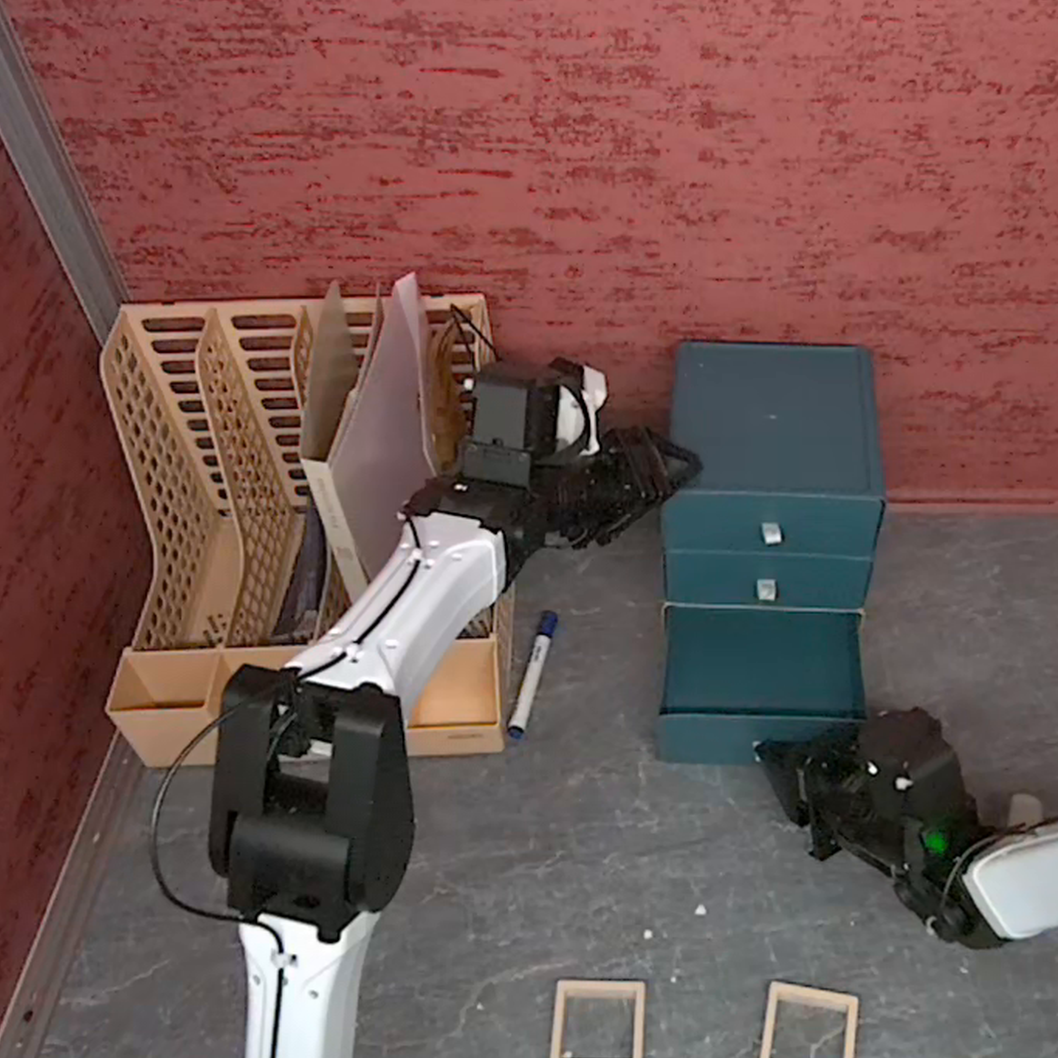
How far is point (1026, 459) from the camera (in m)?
1.23
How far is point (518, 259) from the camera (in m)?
1.03
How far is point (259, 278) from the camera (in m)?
1.04
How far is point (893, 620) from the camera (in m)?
1.14
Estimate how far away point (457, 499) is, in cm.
75.5
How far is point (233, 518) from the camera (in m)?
1.05
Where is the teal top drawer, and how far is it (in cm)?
(837, 524), 96.2 cm
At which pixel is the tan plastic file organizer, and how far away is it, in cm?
(209, 397), 99.1 cm
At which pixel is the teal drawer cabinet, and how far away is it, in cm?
(784, 510), 96.3 cm
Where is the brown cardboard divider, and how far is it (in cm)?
(326, 332), 99.5 cm
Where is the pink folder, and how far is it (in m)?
(388, 437), 0.945 m
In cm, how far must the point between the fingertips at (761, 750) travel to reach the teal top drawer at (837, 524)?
20.7
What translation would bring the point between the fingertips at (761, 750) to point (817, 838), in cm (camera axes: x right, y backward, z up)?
4.0, 7.5, -6.2
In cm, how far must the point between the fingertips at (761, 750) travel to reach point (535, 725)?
21.8
